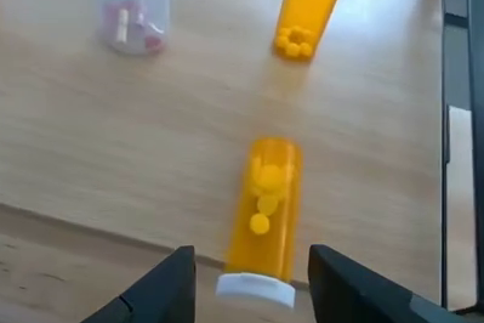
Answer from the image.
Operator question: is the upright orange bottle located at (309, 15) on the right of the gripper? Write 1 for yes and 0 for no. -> 1
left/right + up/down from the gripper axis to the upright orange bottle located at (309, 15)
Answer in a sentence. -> It's 28 mm to the right and 68 mm up in the gripper's frame.
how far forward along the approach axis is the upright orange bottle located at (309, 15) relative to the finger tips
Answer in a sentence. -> Along the gripper's pointing direction, the upright orange bottle located at (309, 15) lies ahead of the fingertips by 93 mm.
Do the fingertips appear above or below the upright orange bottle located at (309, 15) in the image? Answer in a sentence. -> The fingertips appear below the upright orange bottle located at (309, 15) in the image.
